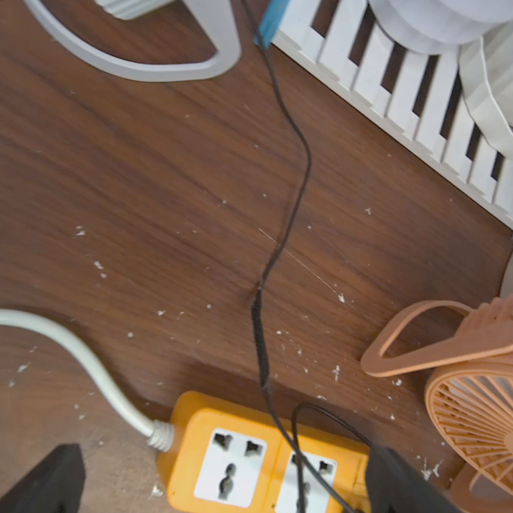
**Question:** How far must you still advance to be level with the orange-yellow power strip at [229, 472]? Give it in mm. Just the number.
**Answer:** 49

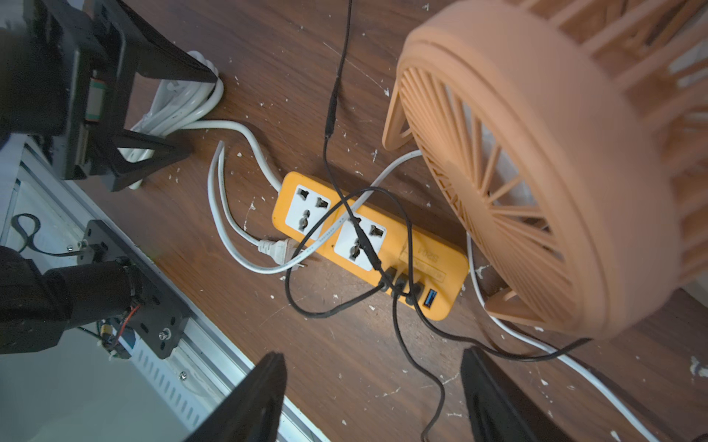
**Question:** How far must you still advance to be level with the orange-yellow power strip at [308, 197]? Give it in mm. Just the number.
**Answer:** 121

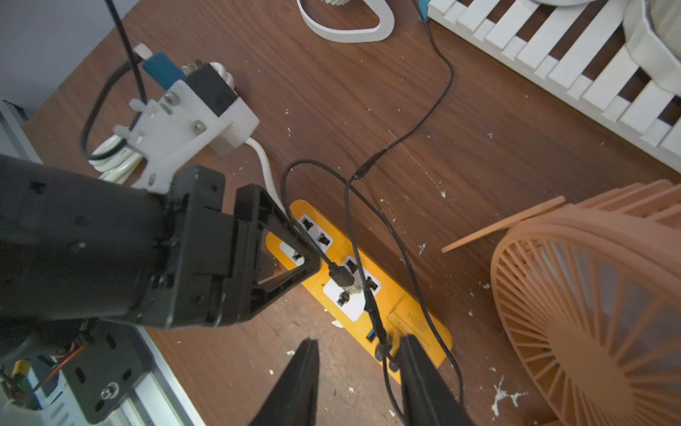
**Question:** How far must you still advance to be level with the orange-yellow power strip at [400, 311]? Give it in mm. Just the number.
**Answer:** 62

